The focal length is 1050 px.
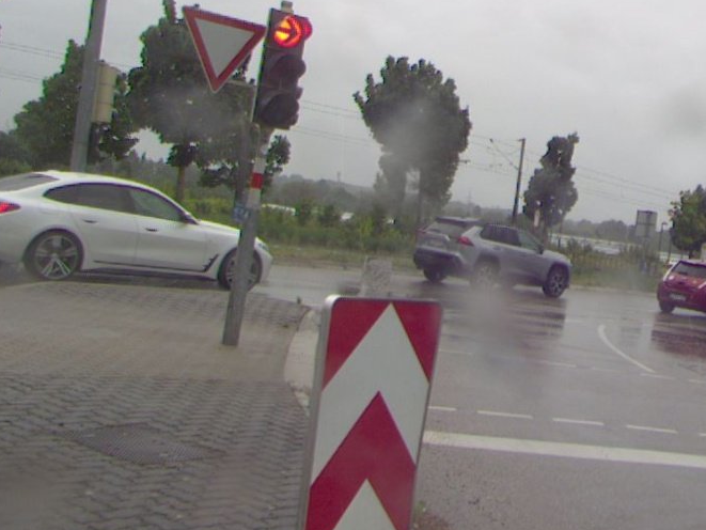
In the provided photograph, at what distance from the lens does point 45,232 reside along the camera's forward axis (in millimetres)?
15037

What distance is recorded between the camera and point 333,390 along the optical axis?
9.56 metres

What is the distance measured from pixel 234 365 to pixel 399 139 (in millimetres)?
41687

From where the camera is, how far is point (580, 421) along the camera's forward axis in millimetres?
9382

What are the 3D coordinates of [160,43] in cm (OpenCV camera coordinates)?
(-738, -856, 4461)

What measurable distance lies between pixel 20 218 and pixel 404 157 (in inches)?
1584

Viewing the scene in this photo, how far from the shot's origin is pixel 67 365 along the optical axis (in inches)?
347

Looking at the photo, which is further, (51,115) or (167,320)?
(51,115)

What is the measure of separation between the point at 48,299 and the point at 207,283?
3734 mm

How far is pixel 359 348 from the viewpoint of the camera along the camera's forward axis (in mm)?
12427

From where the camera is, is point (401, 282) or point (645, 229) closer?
point (401, 282)

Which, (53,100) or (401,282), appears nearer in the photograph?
(401,282)

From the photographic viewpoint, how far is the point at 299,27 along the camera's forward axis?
10755 millimetres

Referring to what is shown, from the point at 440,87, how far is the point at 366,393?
140 feet

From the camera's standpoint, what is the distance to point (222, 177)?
63960 mm

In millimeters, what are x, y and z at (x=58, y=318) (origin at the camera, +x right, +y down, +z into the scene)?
(-2848, 510, 11446)

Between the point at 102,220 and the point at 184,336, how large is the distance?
480cm

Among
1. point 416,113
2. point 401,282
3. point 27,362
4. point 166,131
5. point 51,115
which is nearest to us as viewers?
point 27,362

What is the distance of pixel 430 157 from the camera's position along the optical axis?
52.3 meters

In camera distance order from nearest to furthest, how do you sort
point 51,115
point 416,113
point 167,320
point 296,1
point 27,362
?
point 27,362
point 296,1
point 167,320
point 416,113
point 51,115

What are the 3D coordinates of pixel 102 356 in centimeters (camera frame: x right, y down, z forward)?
(-202, 73, 951)

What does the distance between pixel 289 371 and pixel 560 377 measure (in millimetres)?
3583

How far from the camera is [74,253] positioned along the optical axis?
603 inches
